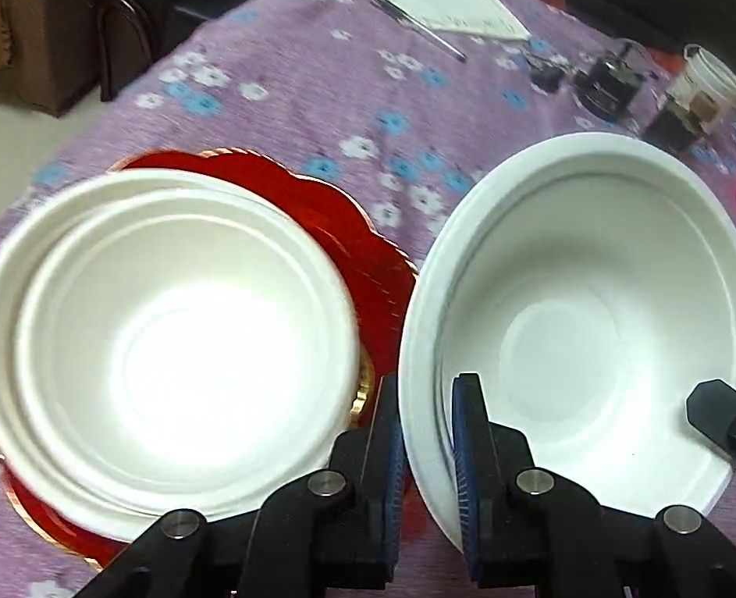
Give me the range from the camera to the worktop at pixel <311, 97>. I need it in cm. Roughly is fine. Spell it out.
Thirty-four centimetres
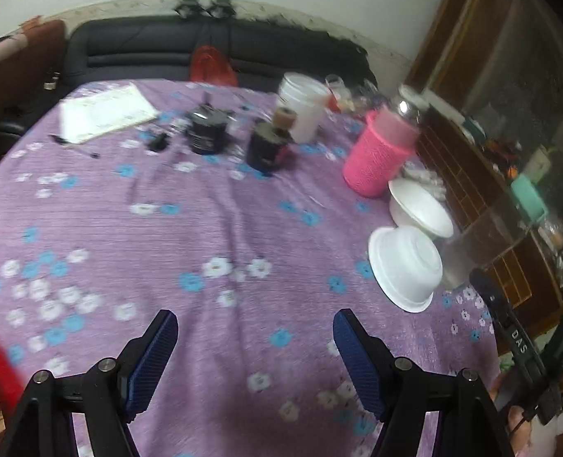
Give me the range from the camera to the pink knitted bottle at pixel <377, 157>. I need it in cm. Roughly is fine. Spell it out.
Thirty-four centimetres
